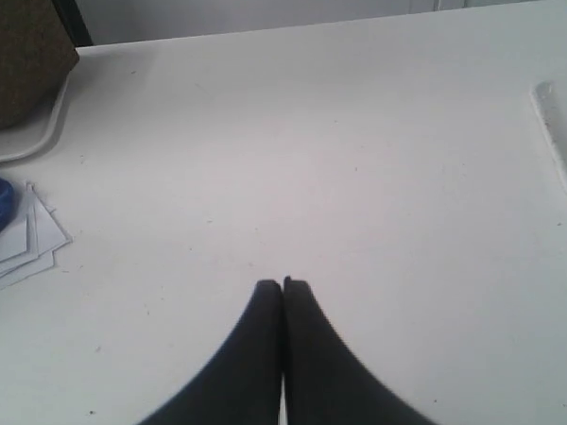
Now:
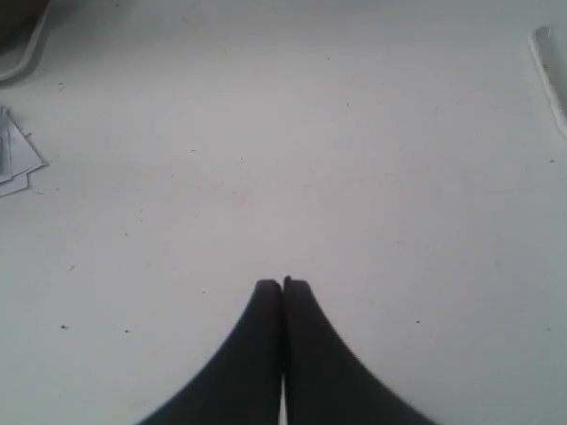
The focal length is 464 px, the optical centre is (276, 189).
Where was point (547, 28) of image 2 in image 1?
[548, 84]
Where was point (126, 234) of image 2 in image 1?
[147, 313]
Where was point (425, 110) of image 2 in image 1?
[432, 173]
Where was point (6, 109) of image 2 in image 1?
[31, 184]
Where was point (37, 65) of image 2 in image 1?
[59, 138]
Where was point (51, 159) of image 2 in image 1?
[74, 235]
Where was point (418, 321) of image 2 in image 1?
[434, 402]
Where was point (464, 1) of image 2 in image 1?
[464, 57]
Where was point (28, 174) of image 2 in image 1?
[54, 251]
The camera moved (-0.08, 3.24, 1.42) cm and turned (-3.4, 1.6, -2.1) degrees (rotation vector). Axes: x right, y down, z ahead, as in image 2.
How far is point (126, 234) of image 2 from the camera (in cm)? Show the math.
Match in image 1: (147, 313)
Lens distortion: small
Without the rotation = (147, 313) rotated by (3.4, -1.6, 2.1) degrees = (131, 280)
Shift in y = 280 − 234 = 46 px
Pixels from centre = 280 − 189 = 91 px
Depth = (focal length × move down − pixels from centre × move ahead) ÷ shift = (464 × 3.24 − 91 × 1.42) ÷ 46 = (1503.36 − 129.22) ÷ 46 = 1374.14 ÷ 46 = 29.9 cm
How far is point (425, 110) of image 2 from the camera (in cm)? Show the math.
Match in image 1: (432, 173)
Lens distortion: small
Without the rotation = (432, 173) rotated by (3.4, -1.6, 2.1) degrees = (419, 151)
Shift in y = 151 − 110 = 41 px
Pixels from centre = 151 − 189 = -38 px
Depth = (focal length × move down − pixels from centre × move ahead) ÷ shift = (464 × 3.24 − (-38) × 1.42) ÷ 41 = (1503.36 − (-53.96)) ÷ 41 = 1557.32 ÷ 41 = 38.0 cm
